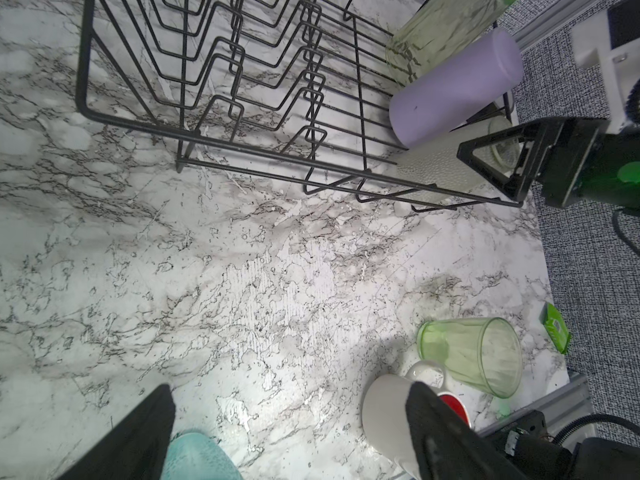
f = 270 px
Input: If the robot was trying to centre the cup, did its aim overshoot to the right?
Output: no
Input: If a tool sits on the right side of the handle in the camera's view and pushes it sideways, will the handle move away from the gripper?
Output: no
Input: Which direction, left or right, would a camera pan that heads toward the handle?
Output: right
